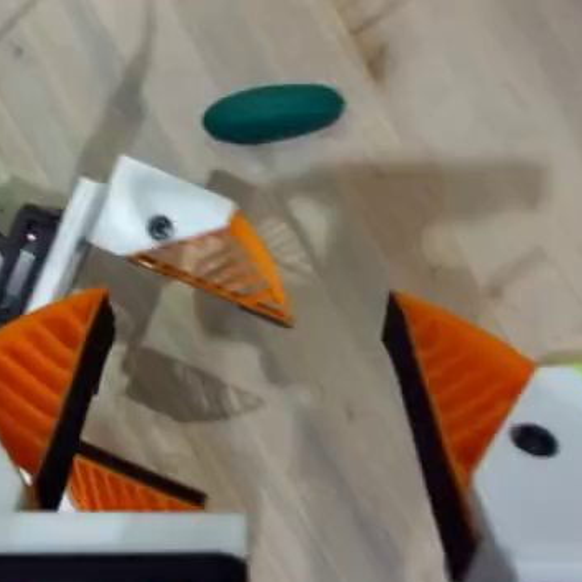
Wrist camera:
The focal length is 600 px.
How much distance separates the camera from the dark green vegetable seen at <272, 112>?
Its depth is about 0.389 meters.
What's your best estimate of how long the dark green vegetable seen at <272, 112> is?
It comes to about 0.093 meters.
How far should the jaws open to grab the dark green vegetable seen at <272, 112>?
Probably around 0.035 meters.
